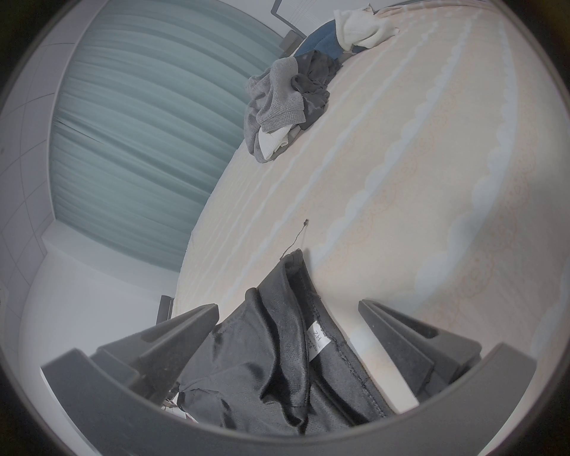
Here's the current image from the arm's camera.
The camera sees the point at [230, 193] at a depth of 0.54 meters.
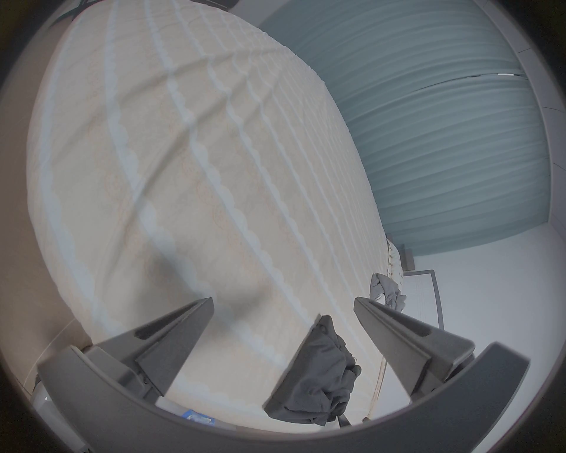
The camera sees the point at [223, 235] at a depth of 0.15 meters.
